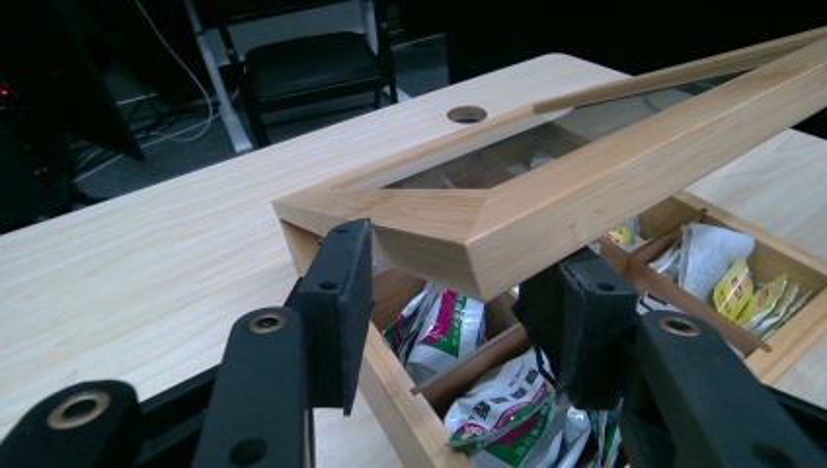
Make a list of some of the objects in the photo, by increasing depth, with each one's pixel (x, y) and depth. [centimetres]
yellow tea bag packet: [765, 299]; 22.3 cm
yellow tea bag packet: [734, 289]; 23.2 cm
white tea bag packet: [707, 252]; 24.1 cm
yellow tea bag packet: [621, 234]; 26.4 cm
black chair: [305, 71]; 123.0 cm

